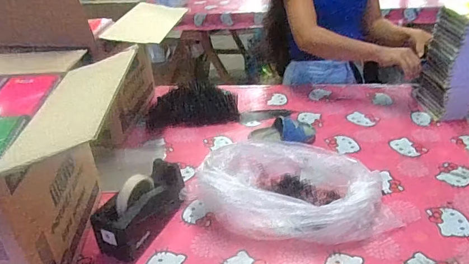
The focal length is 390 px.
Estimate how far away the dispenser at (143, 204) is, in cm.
75.7
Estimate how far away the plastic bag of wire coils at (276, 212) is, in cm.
80.2
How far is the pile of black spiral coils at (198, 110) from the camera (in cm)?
116.1
